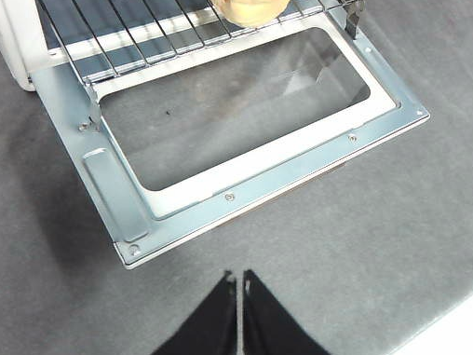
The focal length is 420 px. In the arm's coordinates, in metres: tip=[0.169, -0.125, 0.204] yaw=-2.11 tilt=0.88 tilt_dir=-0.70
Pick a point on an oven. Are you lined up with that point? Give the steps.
Oven: at (189, 116)
Spot straight below the gripper: (189, 351)
Error right in the picture ≈ -0.013 m
Error up in the picture ≈ 0.193 m
Picture right, in the arm's axes = (cos(yaw), sin(yaw)) = (cos(-2.11), sin(-2.11)) = (-0.513, -0.858)
Picture up, in the arm's axes = (-sin(yaw), cos(yaw)) = (0.858, -0.513)
Move = error right · picture right + error up · picture up = -0.013 · (-0.513, -0.858) + 0.193 · (0.858, -0.513) = (0.172, -0.088) m
Target = tip + move = (0.169, -0.125) + (0.172, -0.088) = (0.341, -0.213) m
Distance to move = √(0.172² + (-0.088)²) = 0.193 m
Lined up (within 0.02 m)? 0.193 ≥ 0.02, so no
